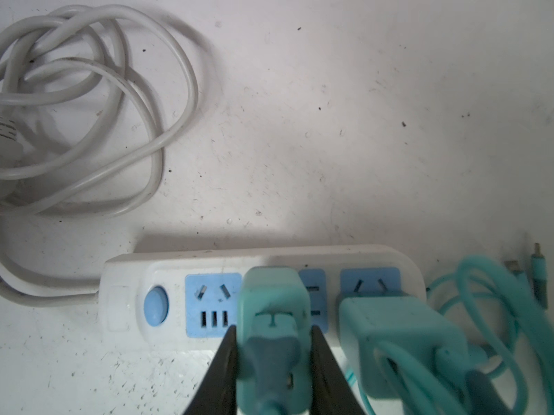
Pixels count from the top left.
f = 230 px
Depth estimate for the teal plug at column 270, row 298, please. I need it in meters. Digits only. 0.082
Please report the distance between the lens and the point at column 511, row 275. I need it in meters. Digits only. 0.155
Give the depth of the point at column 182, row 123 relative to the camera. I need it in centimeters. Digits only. 16.0
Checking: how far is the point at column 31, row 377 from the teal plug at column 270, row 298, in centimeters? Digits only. 20.9
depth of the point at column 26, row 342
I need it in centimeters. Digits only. 16.6
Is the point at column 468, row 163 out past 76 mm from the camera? yes
